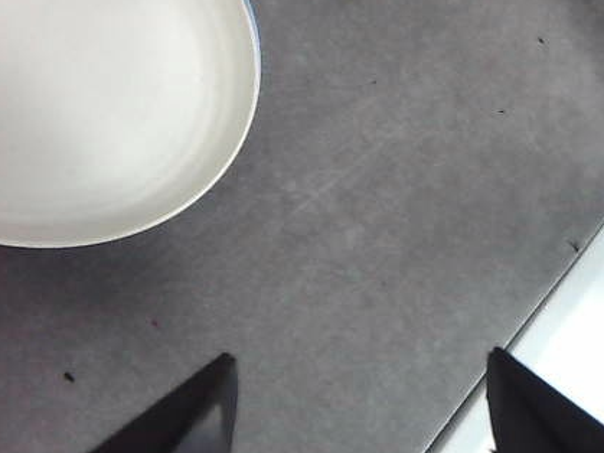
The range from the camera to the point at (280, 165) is 14.7 inches.
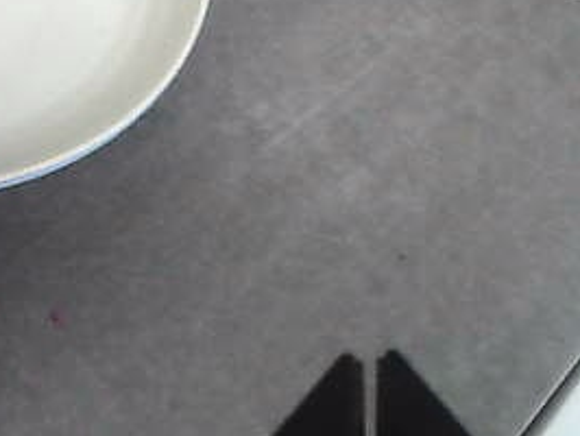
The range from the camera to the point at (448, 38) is 16.1 inches.
